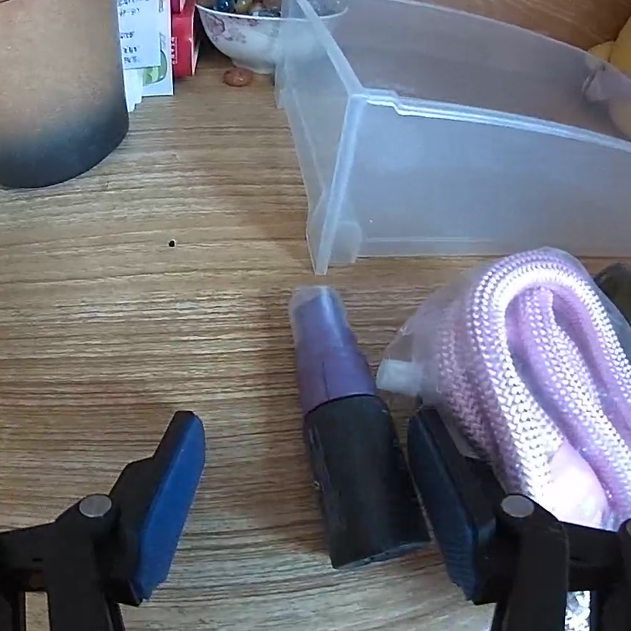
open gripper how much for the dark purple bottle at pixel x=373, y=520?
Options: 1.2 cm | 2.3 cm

2.3 cm

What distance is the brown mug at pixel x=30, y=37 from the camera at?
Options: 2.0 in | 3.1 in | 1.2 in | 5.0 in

5.0 in

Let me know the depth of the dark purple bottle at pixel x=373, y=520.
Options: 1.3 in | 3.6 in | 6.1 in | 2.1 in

3.6 in

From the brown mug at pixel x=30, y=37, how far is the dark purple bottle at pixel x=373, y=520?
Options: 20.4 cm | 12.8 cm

20.4 cm

